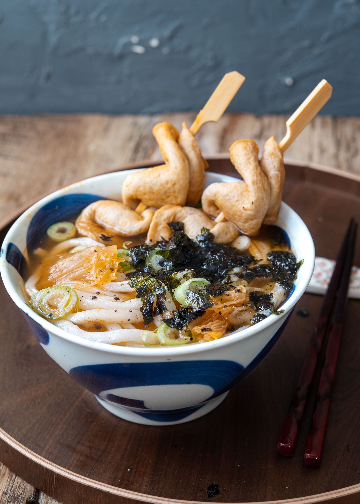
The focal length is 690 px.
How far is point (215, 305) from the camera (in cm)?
33.3
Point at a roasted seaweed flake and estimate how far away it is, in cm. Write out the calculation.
Position in the image: (146, 293)
Opposite edges: (145, 273), (150, 321)
Apparent size = sqrt((150 - 145)^2 + (321 - 273)^2) = 48 px
Physical size: about 2.4 cm
Distance from the camera = focal length * physical size / apparent size = 690 * 2.4 / 48 = 34.5 cm
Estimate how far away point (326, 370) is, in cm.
37.3
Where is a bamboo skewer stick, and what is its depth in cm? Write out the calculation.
Position in the image: (300, 119)
Opposite edges: (219, 221), (328, 83)
Apparent size = sqrt((328 - 219)^2 + (221 - 83)^2) = 176 px
Physical size: about 9.5 cm
Distance from the camera = focal length * physical size / apparent size = 690 * 9.5 / 176 = 37.2 cm
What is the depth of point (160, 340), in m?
0.321
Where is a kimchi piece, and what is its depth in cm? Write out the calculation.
Position in the image: (80, 268)
Opposite edges: (40, 276), (123, 260)
Apparent size = sqrt((123 - 40)^2 + (276 - 260)^2) = 85 px
Physical size: about 4.4 cm
Distance from the camera = focal length * physical size / apparent size = 690 * 4.4 / 85 = 35.7 cm
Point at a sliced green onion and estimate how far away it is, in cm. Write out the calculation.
Position in the image: (55, 302)
Opposite edges: (30, 304), (78, 300)
Apparent size = sqrt((78 - 30)^2 + (304 - 300)^2) = 48 px
Physical size: about 2.3 cm
Distance from the camera = focal length * physical size / apparent size = 690 * 2.3 / 48 = 33.1 cm
